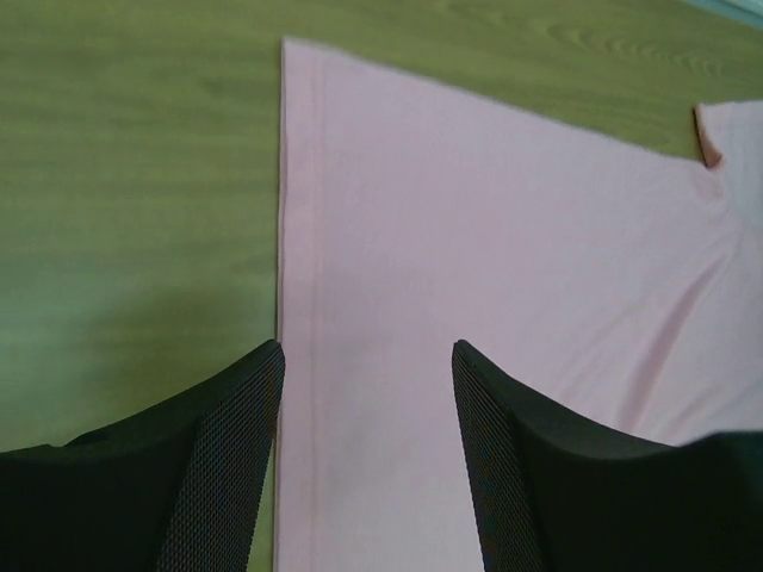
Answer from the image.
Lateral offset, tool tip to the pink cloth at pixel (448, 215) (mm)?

46 millimeters to the right

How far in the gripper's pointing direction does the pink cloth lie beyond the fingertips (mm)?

Around 141 millimeters

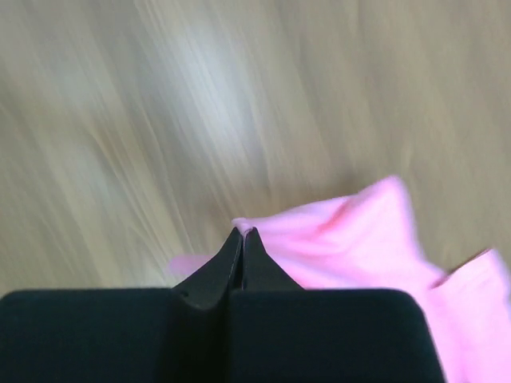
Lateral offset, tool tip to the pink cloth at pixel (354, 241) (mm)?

103 millimeters to the right

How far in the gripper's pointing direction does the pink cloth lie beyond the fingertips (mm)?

Around 85 millimeters

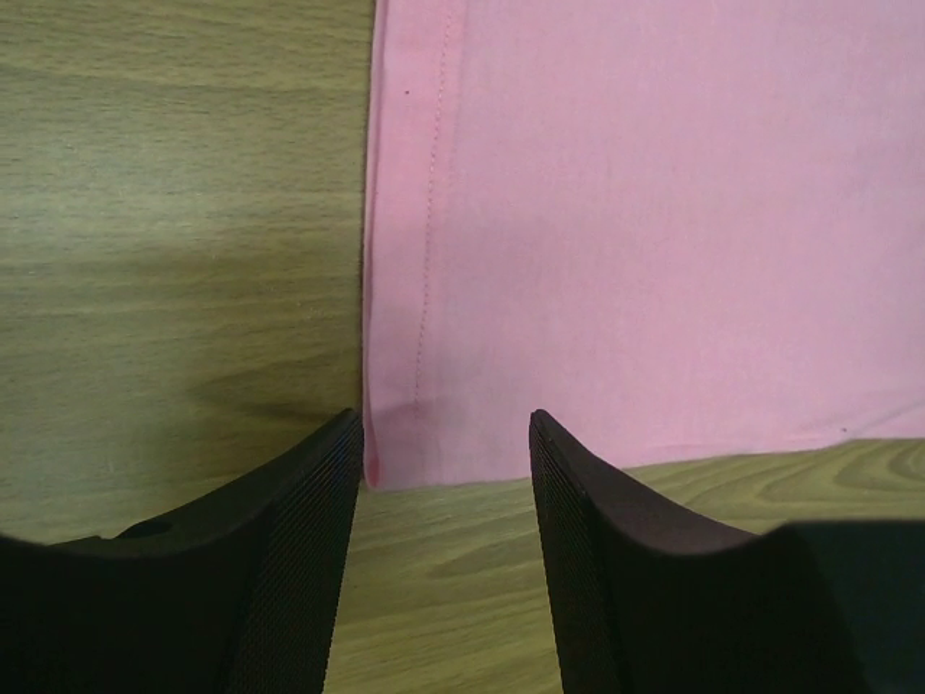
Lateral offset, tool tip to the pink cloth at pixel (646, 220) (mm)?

68 millimeters to the right

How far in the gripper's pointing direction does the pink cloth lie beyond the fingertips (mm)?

Around 76 millimeters

